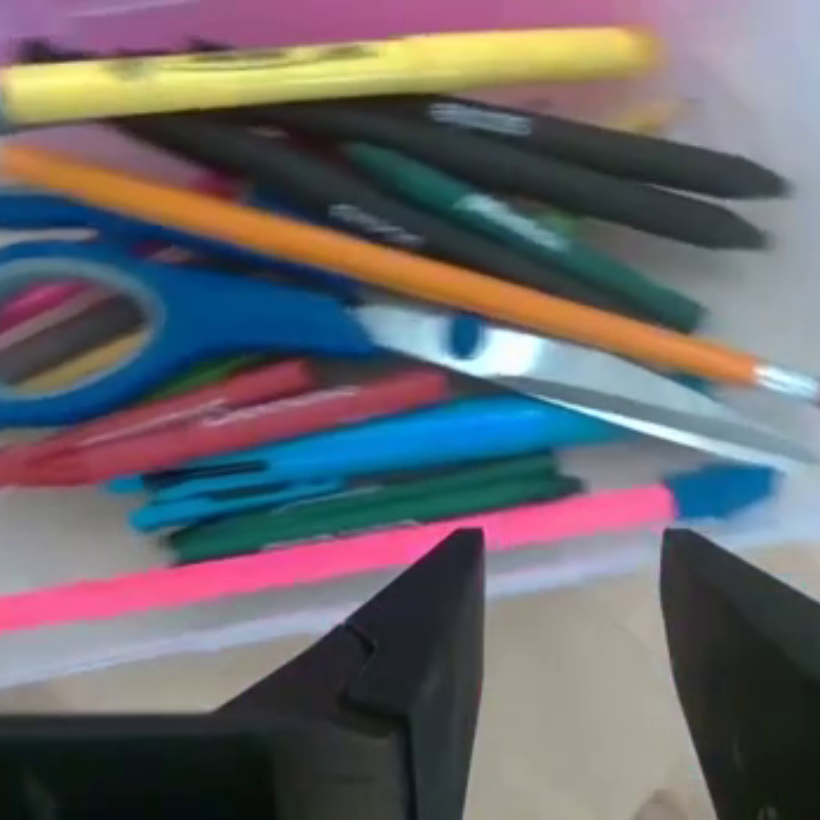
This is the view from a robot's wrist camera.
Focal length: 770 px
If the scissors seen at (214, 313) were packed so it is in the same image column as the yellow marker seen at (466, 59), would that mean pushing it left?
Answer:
No
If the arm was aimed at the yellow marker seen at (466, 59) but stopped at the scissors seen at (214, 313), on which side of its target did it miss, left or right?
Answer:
Left
